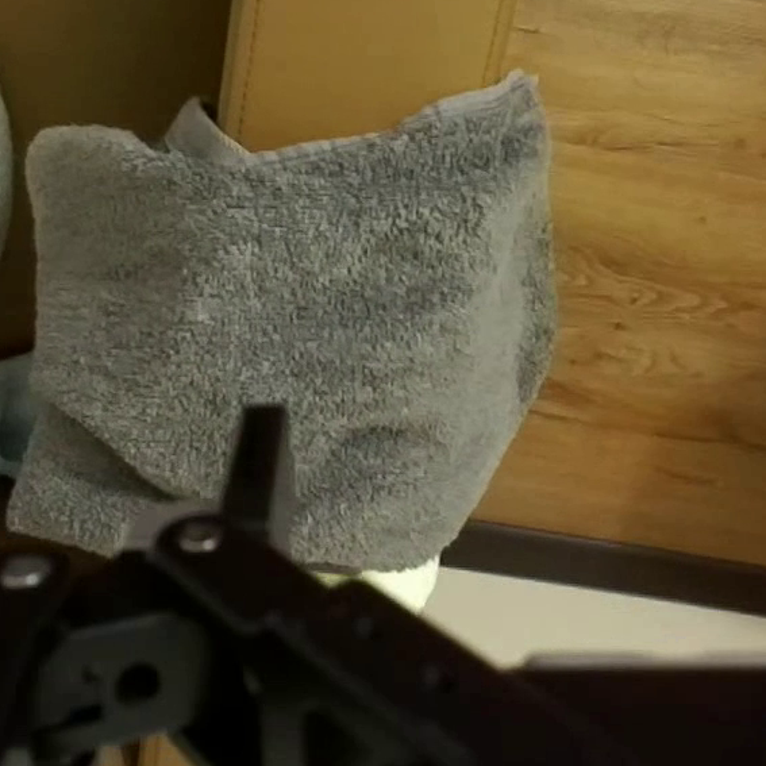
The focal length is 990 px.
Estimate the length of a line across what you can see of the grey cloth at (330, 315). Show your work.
Actual size ≈ 22.8 cm
Endpoints: (39, 300), (555, 327)
Size in the image = √((555 - 39)² + (327 - 300)²) = 517 px
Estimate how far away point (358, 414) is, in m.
0.36
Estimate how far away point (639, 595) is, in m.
1.17
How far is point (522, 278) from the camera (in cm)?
42.4
